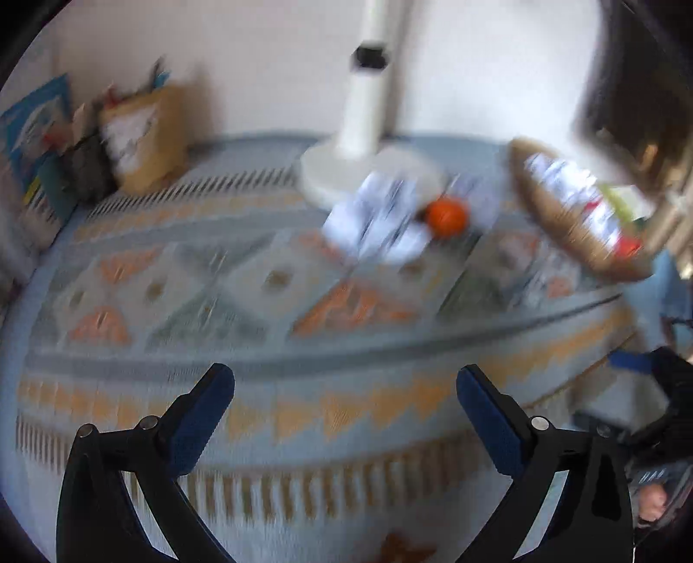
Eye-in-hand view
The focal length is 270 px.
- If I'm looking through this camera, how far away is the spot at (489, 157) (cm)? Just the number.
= 32.9
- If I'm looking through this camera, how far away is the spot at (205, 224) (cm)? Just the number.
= 20.6
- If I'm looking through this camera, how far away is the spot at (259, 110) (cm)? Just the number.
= 27.0
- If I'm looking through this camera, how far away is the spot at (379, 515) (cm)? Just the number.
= 9.8
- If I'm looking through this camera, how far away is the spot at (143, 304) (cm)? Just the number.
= 15.5
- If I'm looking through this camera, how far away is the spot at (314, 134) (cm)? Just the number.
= 31.0
